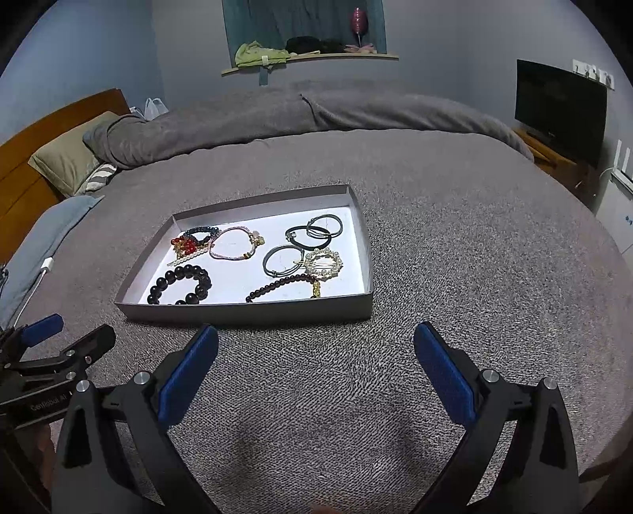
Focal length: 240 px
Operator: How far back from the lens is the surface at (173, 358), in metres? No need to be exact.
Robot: approx. 0.08 metres
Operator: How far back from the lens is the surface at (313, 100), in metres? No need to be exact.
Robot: approx. 0.67 metres
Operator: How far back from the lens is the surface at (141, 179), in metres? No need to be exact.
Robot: approx. 0.66 metres
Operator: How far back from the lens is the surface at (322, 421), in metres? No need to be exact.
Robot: approx. 0.15 metres
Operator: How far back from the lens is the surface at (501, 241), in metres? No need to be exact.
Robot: approx. 0.25 metres
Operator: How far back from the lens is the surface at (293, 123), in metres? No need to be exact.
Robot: approx. 0.68 metres
